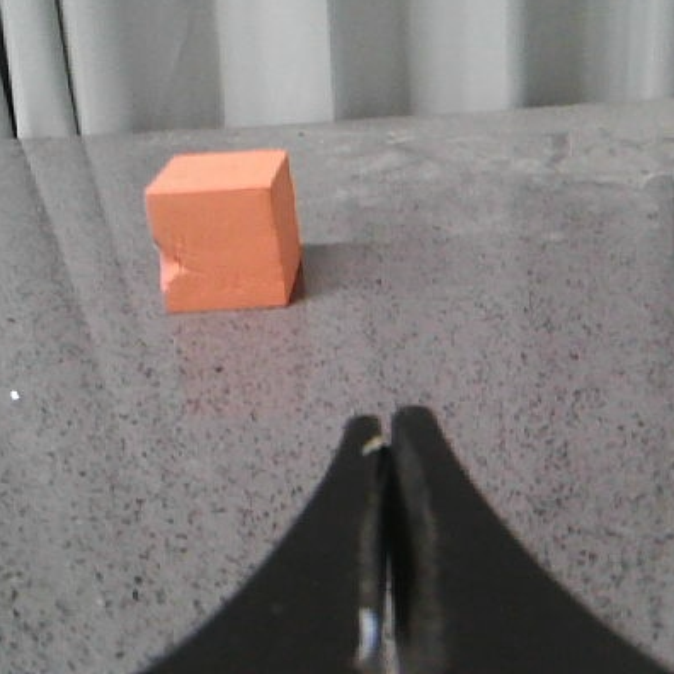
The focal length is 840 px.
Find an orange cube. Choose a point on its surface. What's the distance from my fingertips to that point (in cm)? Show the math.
Where the fingertips would meet: at (407, 475), depth ≈ 11.7 cm
Orange cube: at (218, 206), depth ≈ 38.5 cm
Ahead = object depth - fingertip depth = 38.5 - 11.7 = 26.8 cm
Right of the fingertips ≈ -8.0 cm
Down from the fingertips ≈ -5.0 cm
Total distance = √(ahead² + right² + down²) = √(26.8² + (-8.0)² + (-5.0)²) = 28.4 cm
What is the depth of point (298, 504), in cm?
27.1
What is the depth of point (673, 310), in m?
0.374
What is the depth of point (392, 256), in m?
0.453
